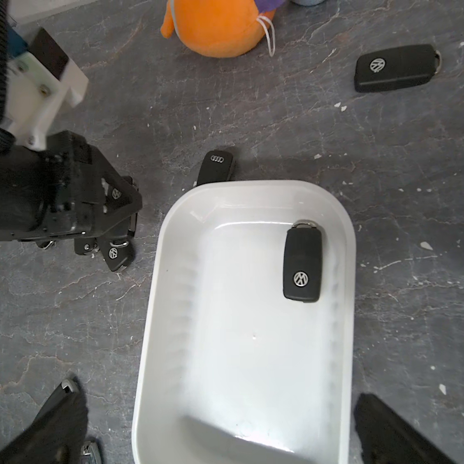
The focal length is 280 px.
1. Determine how far the end effector tips are from the black car key located at (400, 67).
The fingertips are 30.2 cm from the black car key located at (400, 67).
